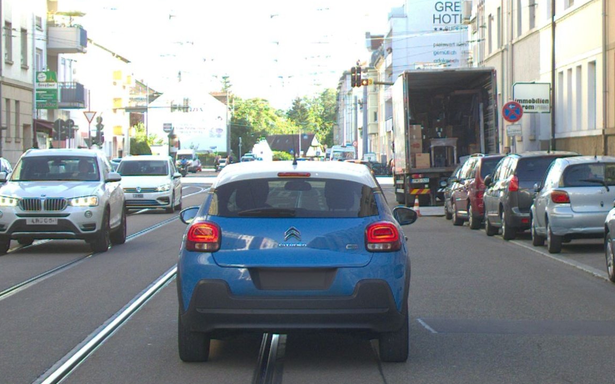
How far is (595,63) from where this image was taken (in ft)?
161

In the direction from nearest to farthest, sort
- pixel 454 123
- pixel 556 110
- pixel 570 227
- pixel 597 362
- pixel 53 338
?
pixel 597 362 → pixel 53 338 → pixel 570 227 → pixel 556 110 → pixel 454 123

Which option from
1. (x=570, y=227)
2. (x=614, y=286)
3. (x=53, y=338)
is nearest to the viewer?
(x=53, y=338)

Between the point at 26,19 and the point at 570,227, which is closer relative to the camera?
the point at 570,227

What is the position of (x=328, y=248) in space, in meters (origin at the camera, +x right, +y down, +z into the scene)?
(0.15, 0.39, 12.47)

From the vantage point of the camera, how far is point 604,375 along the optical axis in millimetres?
13139

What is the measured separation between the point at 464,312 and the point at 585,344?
2706 millimetres

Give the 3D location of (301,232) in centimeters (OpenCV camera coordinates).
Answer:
(-4, 28, 1255)

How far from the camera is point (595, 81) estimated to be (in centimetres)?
4977

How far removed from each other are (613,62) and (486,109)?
698 cm

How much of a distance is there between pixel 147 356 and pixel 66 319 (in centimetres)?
305

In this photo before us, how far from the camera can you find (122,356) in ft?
46.0

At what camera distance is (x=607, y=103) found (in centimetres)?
4769

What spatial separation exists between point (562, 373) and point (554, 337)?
2528 millimetres

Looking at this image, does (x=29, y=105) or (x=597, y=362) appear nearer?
(x=597, y=362)

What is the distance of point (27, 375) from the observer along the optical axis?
12679 millimetres

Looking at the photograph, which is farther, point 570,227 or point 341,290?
point 570,227

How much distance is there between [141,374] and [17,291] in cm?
794

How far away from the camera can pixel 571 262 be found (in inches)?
1055

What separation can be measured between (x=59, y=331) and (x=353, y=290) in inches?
166

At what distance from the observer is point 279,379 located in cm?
1286

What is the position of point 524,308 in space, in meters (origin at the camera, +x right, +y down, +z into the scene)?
(2.24, 1.19, 18.65)

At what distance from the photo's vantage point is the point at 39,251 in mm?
28901
